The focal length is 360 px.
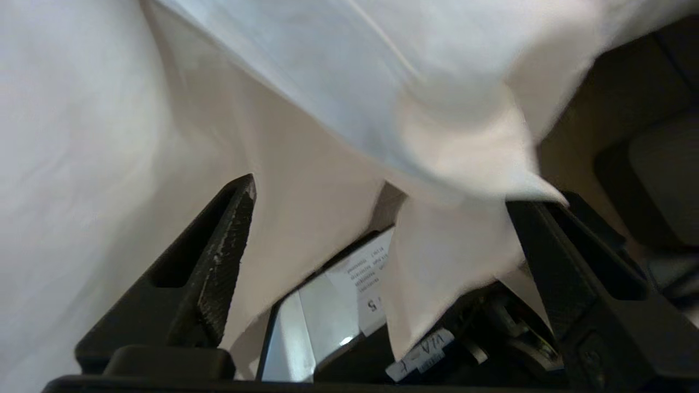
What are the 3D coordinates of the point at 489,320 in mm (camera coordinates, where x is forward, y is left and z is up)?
(537, -214, -186)

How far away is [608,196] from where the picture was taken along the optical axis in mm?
762

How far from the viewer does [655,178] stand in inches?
25.81

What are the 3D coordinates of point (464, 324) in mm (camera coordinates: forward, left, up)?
(504, -165, -180)

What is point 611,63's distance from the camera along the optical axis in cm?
77.7

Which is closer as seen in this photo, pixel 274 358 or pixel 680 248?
pixel 274 358

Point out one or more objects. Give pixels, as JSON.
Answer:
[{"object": "duvet", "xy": [453, 153]}]

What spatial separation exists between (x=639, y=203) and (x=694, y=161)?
0.137 metres

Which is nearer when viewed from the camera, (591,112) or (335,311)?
(335,311)

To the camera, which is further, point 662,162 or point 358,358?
point 662,162

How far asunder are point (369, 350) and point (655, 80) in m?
0.828

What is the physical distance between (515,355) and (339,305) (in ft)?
0.695

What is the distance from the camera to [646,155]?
2.170 feet

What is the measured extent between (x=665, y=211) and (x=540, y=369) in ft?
1.799

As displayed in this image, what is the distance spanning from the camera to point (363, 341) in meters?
0.456

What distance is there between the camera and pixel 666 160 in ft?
2.053

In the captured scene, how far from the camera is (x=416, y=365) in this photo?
0.461 m

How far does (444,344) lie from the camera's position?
466 millimetres
